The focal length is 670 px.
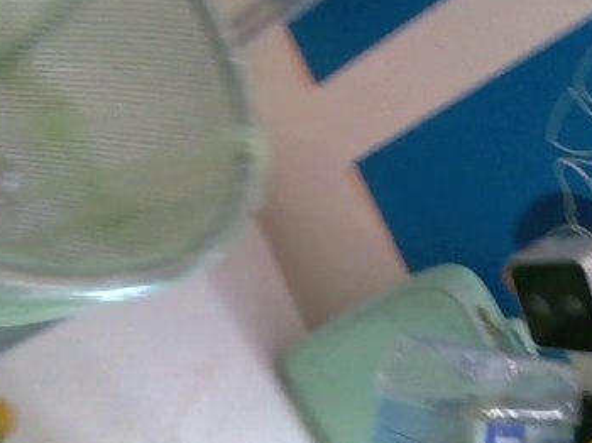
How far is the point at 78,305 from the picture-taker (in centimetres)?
19.4

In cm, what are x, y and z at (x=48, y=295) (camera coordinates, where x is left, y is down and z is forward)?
(6.4, 1.9, 18.1)

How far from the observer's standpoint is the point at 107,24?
357mm

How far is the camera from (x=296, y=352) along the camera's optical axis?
0.711 metres

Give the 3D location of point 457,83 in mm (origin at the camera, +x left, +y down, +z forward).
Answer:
(-193, -165, 783)

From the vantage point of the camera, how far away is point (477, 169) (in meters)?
0.773

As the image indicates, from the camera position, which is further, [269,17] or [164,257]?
[269,17]

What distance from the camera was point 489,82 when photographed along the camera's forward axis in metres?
0.763

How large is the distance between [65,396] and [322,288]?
0.420 meters

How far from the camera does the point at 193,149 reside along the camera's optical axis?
322 millimetres

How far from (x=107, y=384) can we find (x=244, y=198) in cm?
32.8

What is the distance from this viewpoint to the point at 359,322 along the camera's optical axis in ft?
2.184

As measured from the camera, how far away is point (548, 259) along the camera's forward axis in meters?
0.254

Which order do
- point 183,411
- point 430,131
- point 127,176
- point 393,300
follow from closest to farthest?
1. point 127,176
2. point 183,411
3. point 393,300
4. point 430,131

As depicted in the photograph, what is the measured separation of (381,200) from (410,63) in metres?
0.172

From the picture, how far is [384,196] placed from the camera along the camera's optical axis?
2.726ft

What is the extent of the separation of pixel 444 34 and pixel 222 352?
1.476 feet

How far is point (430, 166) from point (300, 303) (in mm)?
234

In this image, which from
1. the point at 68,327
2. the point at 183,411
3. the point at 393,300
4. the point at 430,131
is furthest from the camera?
the point at 430,131

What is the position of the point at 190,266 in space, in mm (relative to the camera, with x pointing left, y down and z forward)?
(35, 15, 230)

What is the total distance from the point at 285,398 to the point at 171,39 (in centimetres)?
46.4

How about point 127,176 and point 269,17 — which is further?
point 269,17
